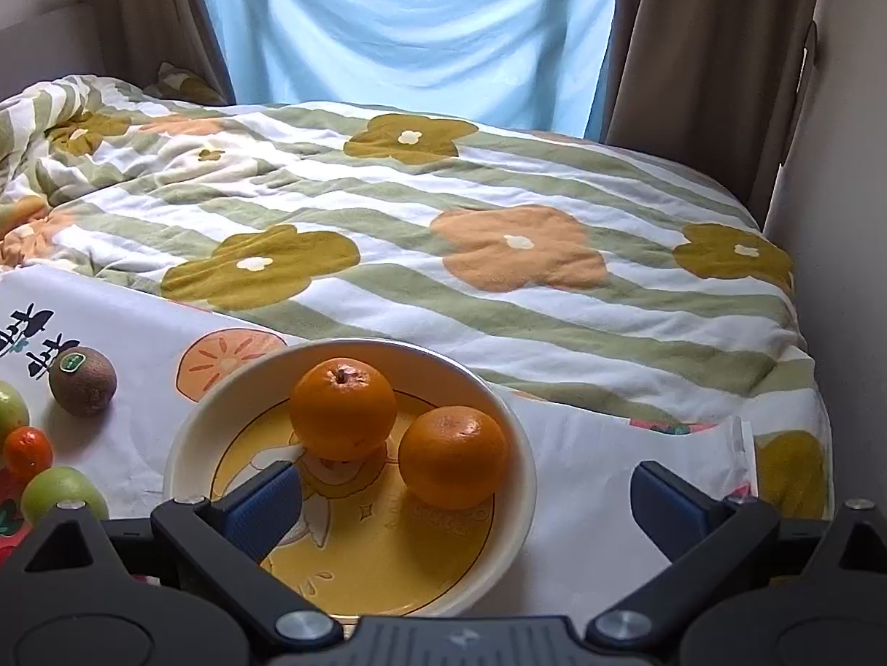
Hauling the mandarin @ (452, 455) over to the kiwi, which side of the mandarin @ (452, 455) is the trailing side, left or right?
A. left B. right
B

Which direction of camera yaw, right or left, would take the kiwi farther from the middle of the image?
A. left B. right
B

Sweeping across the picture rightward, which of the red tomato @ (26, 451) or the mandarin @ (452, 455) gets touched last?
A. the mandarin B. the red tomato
A

